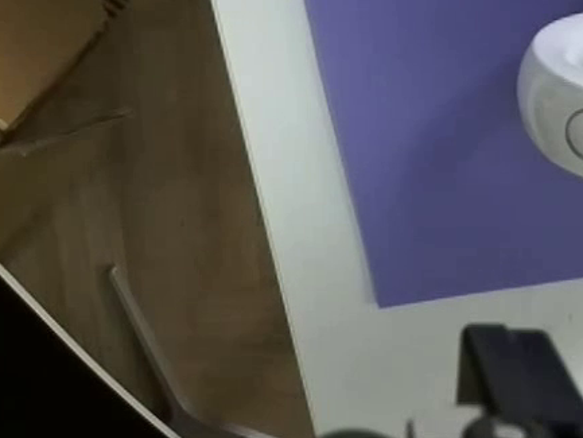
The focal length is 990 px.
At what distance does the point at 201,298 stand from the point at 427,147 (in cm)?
91.7

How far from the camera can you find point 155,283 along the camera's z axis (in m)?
1.38

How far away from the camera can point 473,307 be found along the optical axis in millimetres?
534

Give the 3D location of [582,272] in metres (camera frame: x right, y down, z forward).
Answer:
(0.154, 0.029, 0.516)

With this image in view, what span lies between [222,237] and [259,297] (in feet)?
0.33

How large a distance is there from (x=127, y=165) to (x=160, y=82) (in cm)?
12.4

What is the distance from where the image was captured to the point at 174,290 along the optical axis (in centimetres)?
137.7

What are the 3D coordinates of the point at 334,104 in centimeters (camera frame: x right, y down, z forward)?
(2.2, -5.6, 49.3)

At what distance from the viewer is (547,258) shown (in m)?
0.52

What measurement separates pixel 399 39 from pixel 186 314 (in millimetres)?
964

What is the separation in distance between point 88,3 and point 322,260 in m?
0.55

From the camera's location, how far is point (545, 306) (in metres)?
0.53

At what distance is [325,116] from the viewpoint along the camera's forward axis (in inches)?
19.63

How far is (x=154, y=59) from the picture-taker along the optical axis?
4.076 feet

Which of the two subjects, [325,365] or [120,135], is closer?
[325,365]

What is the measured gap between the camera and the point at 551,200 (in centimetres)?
50.0

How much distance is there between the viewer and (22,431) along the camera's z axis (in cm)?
114.0

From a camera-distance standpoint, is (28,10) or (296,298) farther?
(28,10)

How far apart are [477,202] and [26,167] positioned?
1.765 ft

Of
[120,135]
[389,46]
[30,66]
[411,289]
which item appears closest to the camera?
[389,46]

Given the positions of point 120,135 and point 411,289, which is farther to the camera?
point 120,135

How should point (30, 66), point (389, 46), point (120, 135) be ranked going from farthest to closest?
point (120, 135) > point (30, 66) > point (389, 46)

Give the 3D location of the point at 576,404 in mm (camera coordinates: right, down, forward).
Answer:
(41, 26, 137)
